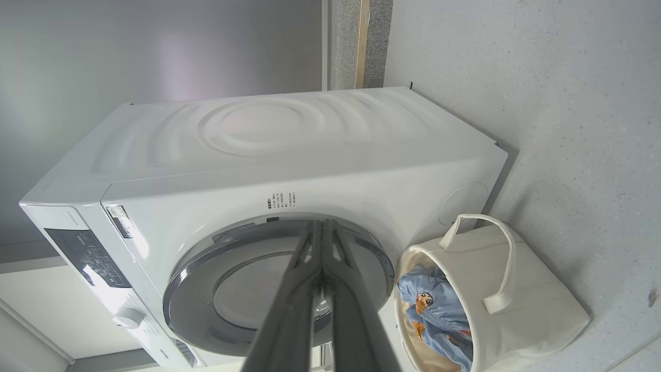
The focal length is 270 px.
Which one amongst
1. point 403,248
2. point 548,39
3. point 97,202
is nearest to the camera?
point 97,202

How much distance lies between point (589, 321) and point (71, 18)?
64.90 inches

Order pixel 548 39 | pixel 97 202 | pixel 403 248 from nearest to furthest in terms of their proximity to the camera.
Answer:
pixel 97 202
pixel 548 39
pixel 403 248

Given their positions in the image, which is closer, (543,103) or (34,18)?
(543,103)

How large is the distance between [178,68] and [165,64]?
51mm

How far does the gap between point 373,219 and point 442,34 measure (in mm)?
521

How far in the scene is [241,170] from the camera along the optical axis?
424mm

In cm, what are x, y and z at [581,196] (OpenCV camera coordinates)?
(39.2, 1.6, 41.3)

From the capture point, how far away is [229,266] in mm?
472

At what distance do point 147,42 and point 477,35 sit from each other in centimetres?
113.6

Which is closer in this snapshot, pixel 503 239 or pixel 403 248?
pixel 503 239

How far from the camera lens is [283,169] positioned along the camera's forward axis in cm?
43.2

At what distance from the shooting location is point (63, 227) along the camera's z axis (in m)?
0.383

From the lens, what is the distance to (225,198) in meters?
0.418

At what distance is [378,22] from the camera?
0.907 m

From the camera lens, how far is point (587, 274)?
0.414 m

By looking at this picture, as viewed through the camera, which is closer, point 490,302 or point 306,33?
point 490,302

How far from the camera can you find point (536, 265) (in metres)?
0.459

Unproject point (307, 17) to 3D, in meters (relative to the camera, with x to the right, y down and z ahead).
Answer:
(-0.099, -0.705, 1.105)

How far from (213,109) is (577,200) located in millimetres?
732

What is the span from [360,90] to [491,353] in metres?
0.678

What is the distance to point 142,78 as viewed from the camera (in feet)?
3.443

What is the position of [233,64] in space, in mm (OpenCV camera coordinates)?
(-417, -516, 1123)
